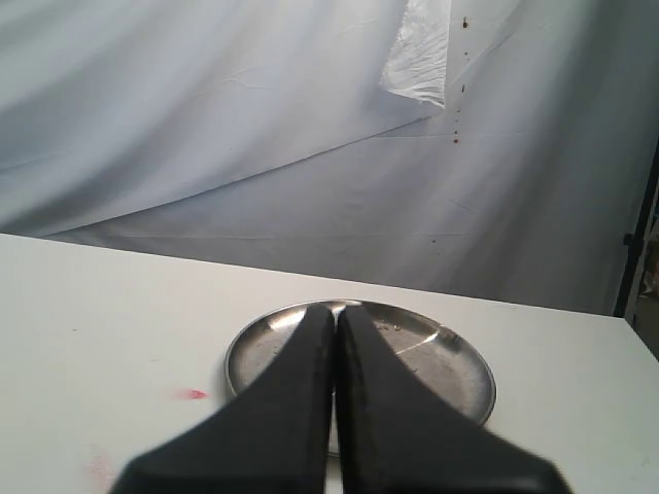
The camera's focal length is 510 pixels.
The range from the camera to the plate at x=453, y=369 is 52.2 centimetres.
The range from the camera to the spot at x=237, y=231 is 126.6 centimetres.
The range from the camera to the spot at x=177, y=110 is 117.8 centimetres.
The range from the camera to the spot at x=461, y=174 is 121.1 centimetres.
